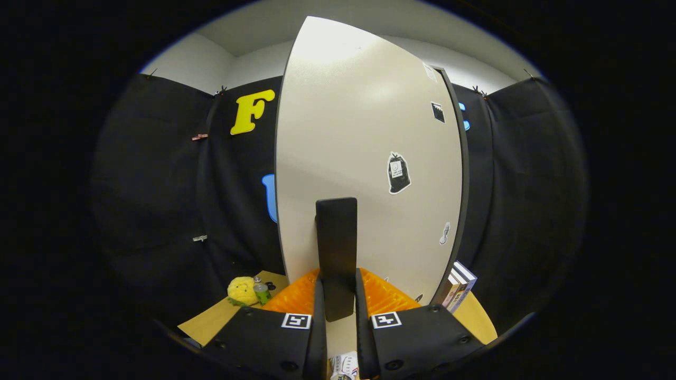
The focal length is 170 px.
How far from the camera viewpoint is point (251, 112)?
779 mm

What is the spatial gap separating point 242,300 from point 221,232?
49.1 centimetres

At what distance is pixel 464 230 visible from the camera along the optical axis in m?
0.792

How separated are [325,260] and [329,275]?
16mm

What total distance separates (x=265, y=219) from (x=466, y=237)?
3.666ft

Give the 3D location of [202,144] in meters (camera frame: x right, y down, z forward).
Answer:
(-0.865, -0.370, 0.762)

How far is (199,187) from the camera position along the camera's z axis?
2.478 feet

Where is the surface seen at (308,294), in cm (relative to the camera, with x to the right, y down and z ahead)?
(-2.3, 7.7, 10.1)

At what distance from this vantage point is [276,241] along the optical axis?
0.797 metres

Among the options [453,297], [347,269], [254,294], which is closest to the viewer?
[347,269]

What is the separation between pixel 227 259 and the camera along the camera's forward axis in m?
0.802

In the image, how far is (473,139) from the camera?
28.24 inches

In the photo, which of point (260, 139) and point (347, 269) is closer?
point (347, 269)

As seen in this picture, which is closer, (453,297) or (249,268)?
(453,297)

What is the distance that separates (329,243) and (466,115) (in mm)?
1105

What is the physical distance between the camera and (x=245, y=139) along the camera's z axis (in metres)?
0.787

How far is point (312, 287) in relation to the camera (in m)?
0.111
